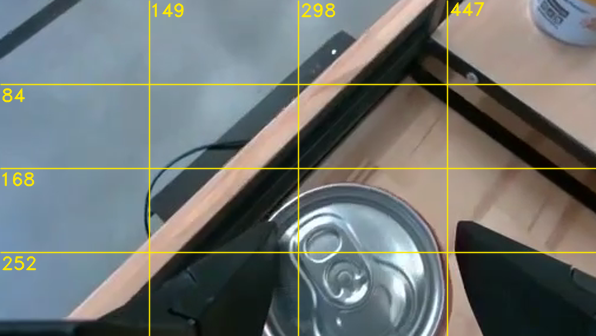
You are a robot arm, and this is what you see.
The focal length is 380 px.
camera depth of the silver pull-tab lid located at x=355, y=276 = 10 cm
